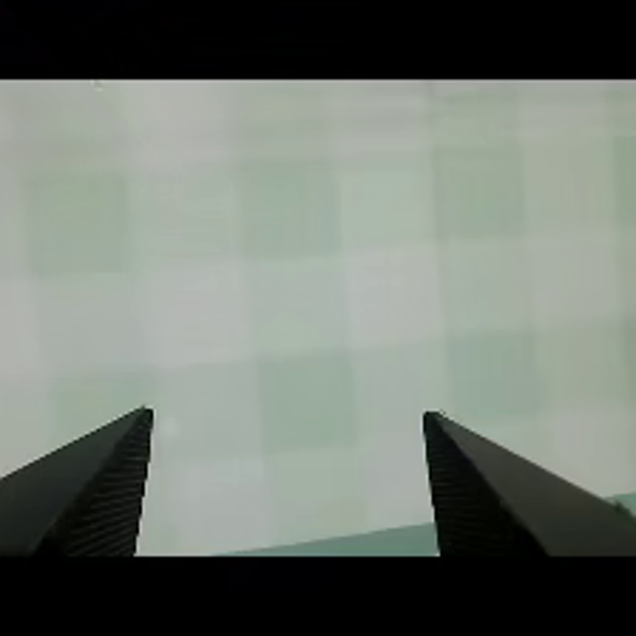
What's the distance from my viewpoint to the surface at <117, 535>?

10.5 centimetres

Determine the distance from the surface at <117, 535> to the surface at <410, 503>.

20.3 centimetres

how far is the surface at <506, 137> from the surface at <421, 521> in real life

16.6 centimetres

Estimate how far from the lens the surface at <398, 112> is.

27.9 centimetres

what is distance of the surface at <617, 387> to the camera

29.9 centimetres

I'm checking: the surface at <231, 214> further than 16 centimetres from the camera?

Yes

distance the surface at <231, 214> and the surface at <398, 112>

8.1 centimetres

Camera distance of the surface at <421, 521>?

29.0 centimetres

